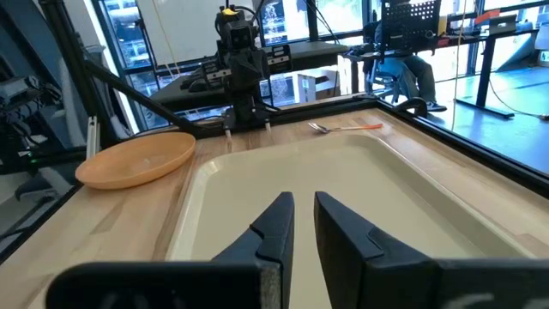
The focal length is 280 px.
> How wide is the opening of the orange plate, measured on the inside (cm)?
21.7 centimeters
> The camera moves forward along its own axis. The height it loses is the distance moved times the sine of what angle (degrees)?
25 degrees
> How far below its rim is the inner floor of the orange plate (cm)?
3.4 centimeters
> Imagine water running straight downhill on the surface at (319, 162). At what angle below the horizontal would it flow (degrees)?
1 degree
